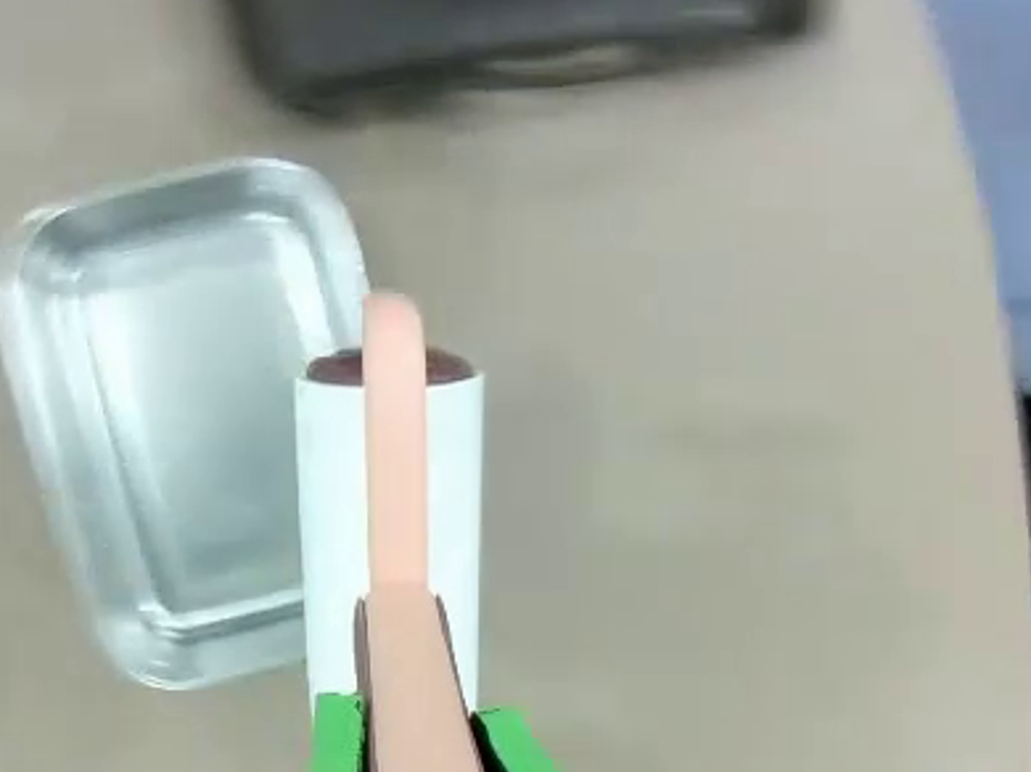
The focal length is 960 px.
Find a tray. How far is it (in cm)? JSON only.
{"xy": [162, 308], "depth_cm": 37.9}
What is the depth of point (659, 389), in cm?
42.8
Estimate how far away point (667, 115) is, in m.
0.413
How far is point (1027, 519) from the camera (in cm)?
48.2
